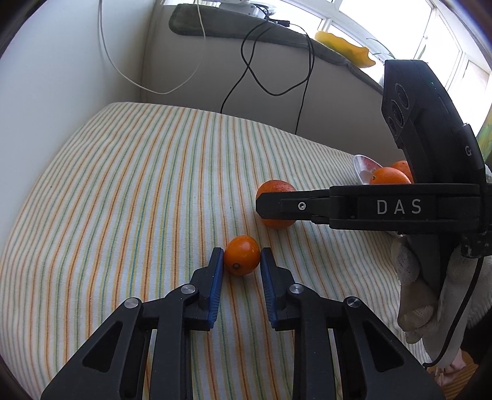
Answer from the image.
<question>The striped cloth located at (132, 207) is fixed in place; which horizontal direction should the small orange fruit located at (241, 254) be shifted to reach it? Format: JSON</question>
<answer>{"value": "left"}</answer>
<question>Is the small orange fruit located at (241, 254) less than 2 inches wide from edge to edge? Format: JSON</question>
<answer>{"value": true}</answer>
